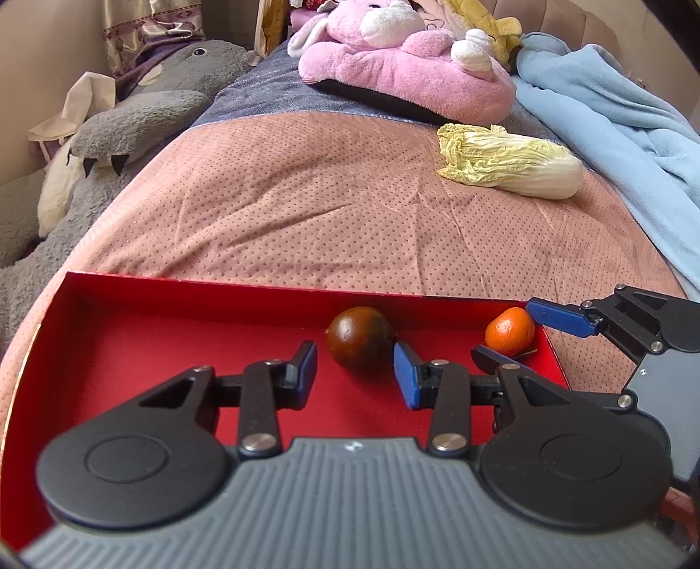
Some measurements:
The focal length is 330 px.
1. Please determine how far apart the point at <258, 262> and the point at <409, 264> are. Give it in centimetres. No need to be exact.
12cm
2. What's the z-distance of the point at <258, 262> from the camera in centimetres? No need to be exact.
23cm
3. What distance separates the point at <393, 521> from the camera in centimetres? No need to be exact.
4cm
